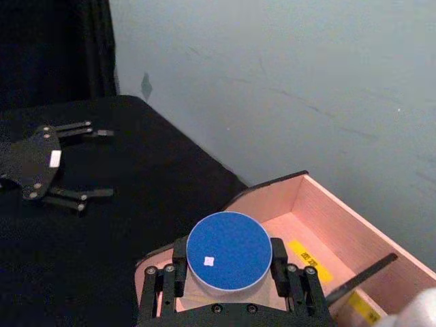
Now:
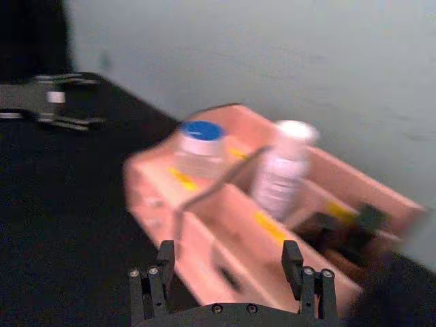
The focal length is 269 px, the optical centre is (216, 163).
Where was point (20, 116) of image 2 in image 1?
[3, 186]
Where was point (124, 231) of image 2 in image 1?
out of view
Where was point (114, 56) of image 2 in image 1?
[154, 81]
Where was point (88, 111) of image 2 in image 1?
[118, 147]
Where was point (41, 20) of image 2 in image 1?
[86, 40]
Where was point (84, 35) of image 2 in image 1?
[127, 56]
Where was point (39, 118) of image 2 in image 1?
[24, 193]
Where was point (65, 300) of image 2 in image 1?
out of view
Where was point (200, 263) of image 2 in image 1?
out of view
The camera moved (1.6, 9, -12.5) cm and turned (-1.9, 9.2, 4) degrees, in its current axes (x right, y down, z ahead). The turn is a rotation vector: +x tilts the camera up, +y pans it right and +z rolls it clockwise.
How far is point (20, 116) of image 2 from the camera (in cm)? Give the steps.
Match in image 1: (3, 186)
Lens distortion: small
Without the rotation = (3, 186) rotated by (1.9, -9.2, -4) degrees = (-75, 199)
Disparity in x = -75 − 20 = -95 px
Pixels from centre = -75 − 216 = -291 px
Depth = (focal length × move right − pixels from centre × move ahead) ÷ disparity = (269 × 1.6 − (-291) × (-12.5)) ÷ (-95) = (430.4 − 3637.5) ÷ (-95) = -3207.1 ÷ (-95) = 33.8 cm
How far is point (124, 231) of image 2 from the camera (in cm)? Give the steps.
Match in image 1: out of view, so can't triangulate
Estimated depth ≈ 36.4 cm
